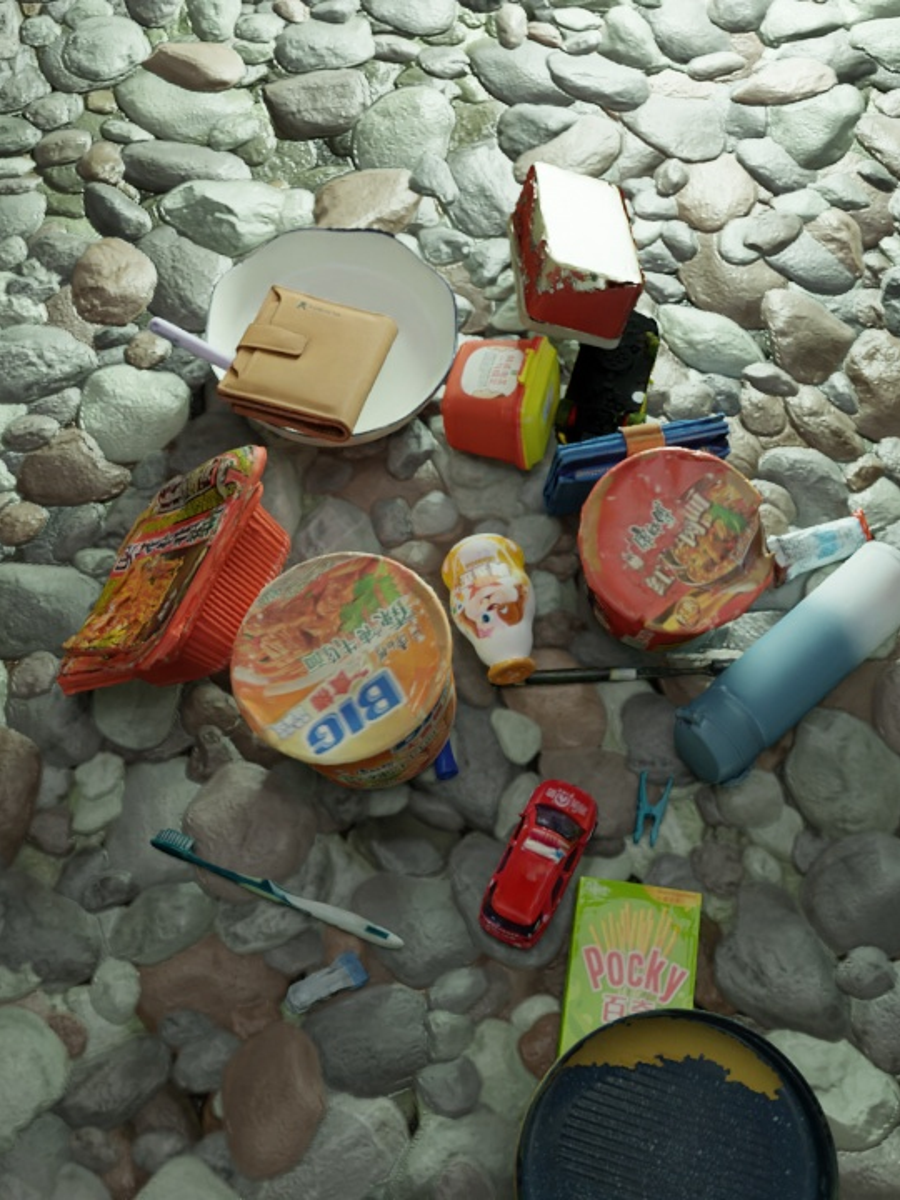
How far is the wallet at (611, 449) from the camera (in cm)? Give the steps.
Edges: (542, 491), (726, 418)
Physical size parallel to the image plane ≈ 14.9 cm
Size in the image = √((726 - 542)² + (491 - 418)²) = 198 px
Focal length ≈ 1530 px
Distance from the camera = focal length · physical size / size in the image = 1530 · 14.9 / 198 = 115.1 cm
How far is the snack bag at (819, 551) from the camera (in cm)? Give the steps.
Edges: (773, 560), (870, 528)
Physical size parallel to the image plane ≈ 7.9 cm
Size in the image = √((870 - 773)² + (560 - 528)²) = 102 px
Distance from the camera = focal length · physical size / size in the image = 1530 · 7.9 / 102 = 118.5 cm
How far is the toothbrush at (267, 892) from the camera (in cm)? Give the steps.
Edges: (154, 834), (402, 947)
Physical size parallel to the image plane ≈ 18.7 cm
Size in the image = √((402 - 154)² + (947 - 834)²) = 273 px
Distance from the camera = focal length · physical size / size in the image = 1530 · 18.7 / 273 = 104.8 cm
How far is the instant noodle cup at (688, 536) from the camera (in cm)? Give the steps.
Edges: (666, 445), (666, 648)
Physical size parallel to the image plane ≈ 14.8 cm
Size in the image = 648 - 445 = 203 px
Distance from the camera = focal length · physical size / size in the image = 1530 · 14.8 / 203 = 111.5 cm
